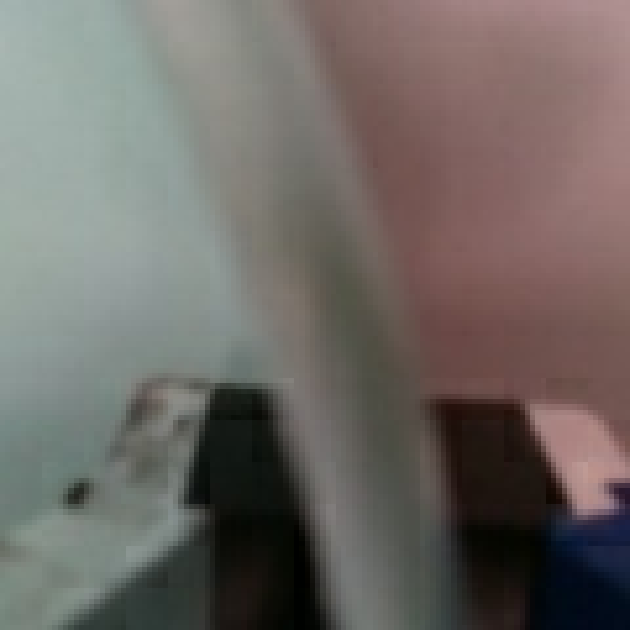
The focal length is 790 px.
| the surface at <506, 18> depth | 10.9 cm |
